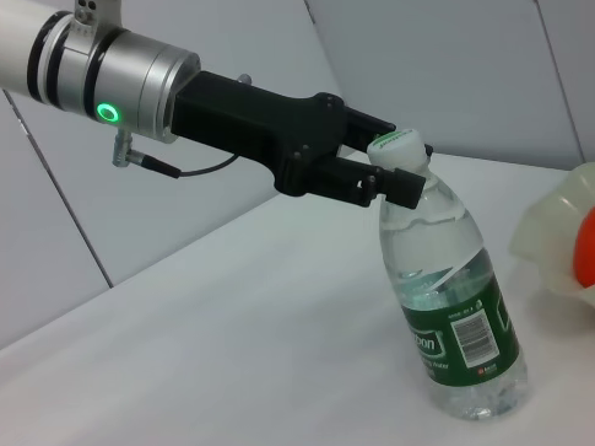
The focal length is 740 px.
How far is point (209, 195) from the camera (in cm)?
96.5
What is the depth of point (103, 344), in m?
0.765
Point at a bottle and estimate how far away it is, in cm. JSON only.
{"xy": [438, 263], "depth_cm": 41.1}
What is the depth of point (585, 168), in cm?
57.7
